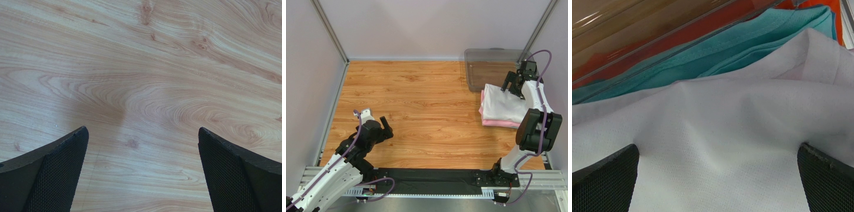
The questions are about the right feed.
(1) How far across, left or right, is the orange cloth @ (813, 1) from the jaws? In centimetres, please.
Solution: right 5.4
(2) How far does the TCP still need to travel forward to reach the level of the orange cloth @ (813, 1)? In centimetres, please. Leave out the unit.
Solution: 6.6
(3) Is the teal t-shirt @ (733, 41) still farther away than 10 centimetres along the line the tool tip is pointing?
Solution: No
